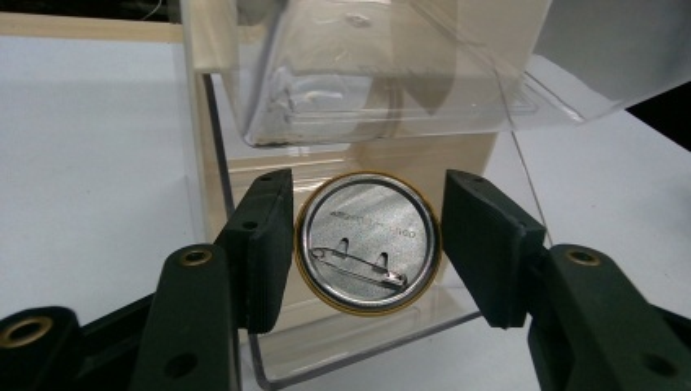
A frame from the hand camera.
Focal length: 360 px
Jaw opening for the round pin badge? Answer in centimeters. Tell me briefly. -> About 4.2cm.
